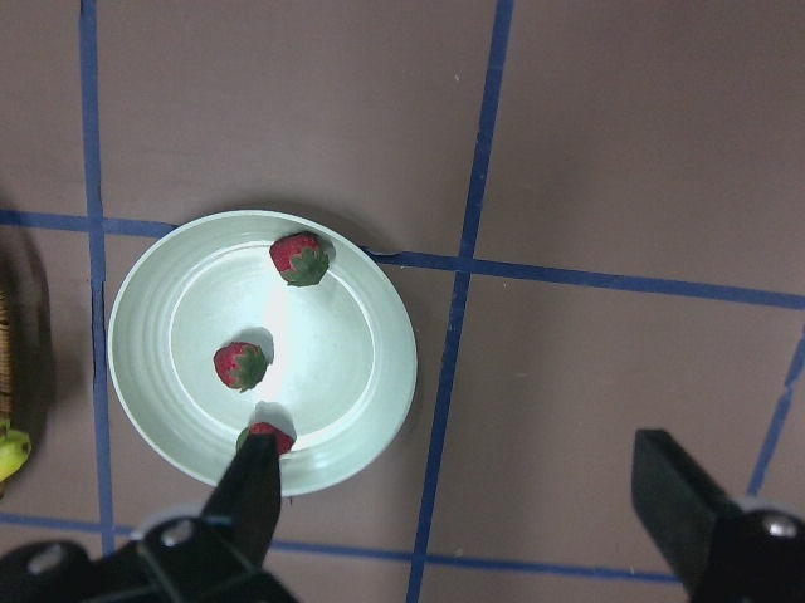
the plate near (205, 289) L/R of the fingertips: left
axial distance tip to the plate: 22.1 centimeters
